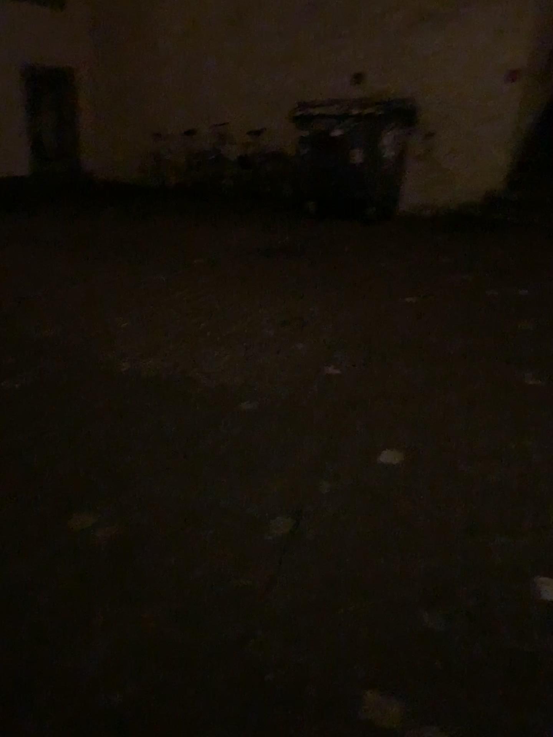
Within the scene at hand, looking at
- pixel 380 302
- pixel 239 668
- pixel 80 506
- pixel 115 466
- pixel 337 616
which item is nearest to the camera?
pixel 239 668

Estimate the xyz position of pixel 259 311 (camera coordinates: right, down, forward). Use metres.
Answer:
(-0.12, -0.37, 4.51)

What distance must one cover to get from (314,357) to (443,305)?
148cm

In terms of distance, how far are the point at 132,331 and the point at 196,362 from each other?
70 centimetres

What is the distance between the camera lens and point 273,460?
2.51 meters

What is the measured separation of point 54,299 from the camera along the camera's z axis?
457 centimetres

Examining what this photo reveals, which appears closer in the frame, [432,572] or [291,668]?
[291,668]

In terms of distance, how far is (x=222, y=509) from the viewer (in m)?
2.18

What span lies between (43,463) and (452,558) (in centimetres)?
158

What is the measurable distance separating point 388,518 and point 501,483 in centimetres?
54

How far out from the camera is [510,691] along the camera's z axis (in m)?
1.53

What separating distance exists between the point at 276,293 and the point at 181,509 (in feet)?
9.71

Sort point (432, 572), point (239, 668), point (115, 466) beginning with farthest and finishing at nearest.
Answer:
point (115, 466)
point (432, 572)
point (239, 668)

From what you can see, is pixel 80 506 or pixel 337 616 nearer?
pixel 337 616

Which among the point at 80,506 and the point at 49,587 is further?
the point at 80,506

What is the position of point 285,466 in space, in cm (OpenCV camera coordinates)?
(4, 43, 247)

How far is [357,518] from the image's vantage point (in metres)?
2.15

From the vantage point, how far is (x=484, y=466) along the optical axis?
2.53m

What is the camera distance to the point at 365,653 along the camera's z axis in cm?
162

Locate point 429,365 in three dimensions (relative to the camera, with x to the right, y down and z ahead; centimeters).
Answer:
(91, 3, 363)

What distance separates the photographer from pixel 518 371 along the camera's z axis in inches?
141

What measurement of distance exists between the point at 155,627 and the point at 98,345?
2330 mm

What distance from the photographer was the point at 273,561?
76.1 inches
